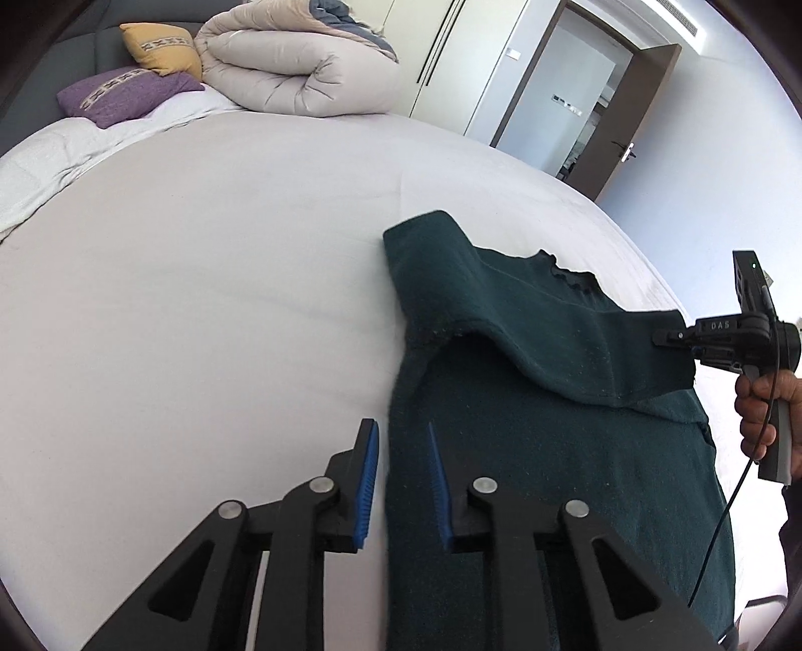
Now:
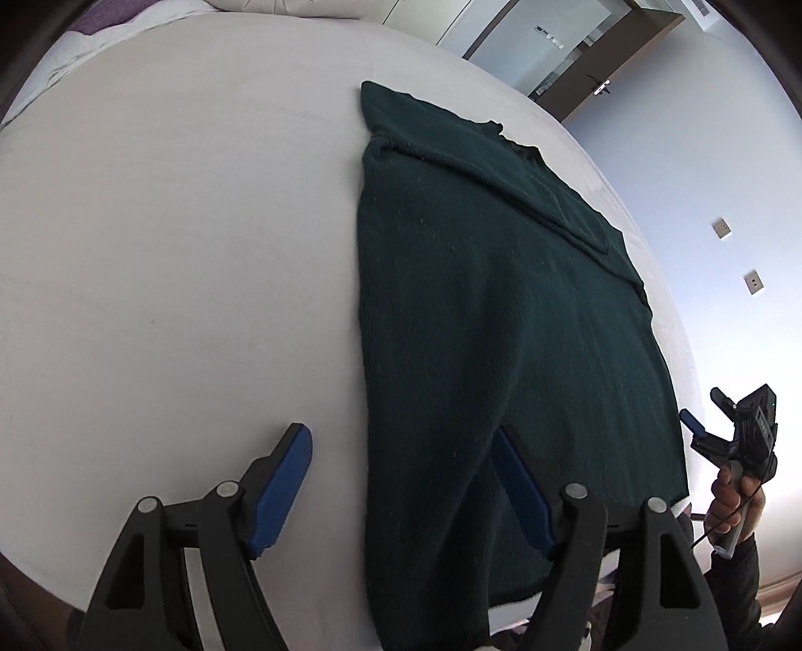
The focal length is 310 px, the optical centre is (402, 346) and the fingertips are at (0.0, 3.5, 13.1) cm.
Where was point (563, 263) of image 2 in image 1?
[629, 458]
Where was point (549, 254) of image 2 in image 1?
[615, 458]
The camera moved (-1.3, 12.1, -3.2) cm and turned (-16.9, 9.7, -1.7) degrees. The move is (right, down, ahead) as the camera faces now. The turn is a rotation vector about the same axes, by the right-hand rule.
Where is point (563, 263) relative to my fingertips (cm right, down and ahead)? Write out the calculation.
In image 1: (629, 458)
Lens distortion: too large to triangulate
Depth by eye: about 28.4 cm
Right of the camera: about 16.9 cm
Down from the camera: about -8.7 cm
Offset = (right, down, depth) - fingertips = (16.9, -8.7, 28.4) - (0.0, 3.5, 13.1) = (16.9, -12.2, 15.3) cm
Between the fingers? no
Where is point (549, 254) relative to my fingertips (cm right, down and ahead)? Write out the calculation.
In image 1: (615, 458)
Lens distortion: too large to triangulate
Depth by eye: about 27.5 cm
Right of the camera: about 14.8 cm
Down from the camera: about -9.3 cm
Offset = (right, down, depth) - fingertips = (14.8, -9.3, 27.5) - (0.0, 3.5, 13.1) = (14.8, -12.8, 14.4) cm
Between the fingers? no
